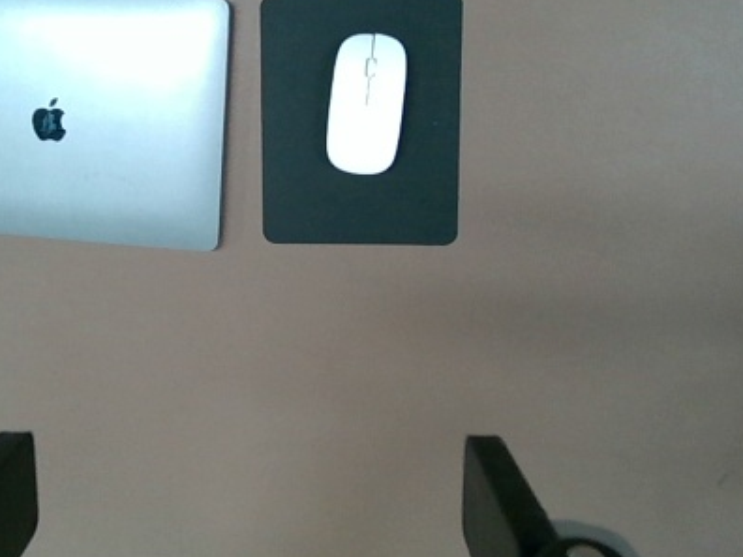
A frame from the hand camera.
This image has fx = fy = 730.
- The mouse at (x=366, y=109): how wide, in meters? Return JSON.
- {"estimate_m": 0.057}
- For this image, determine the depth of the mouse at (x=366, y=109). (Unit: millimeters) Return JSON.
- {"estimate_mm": 588}
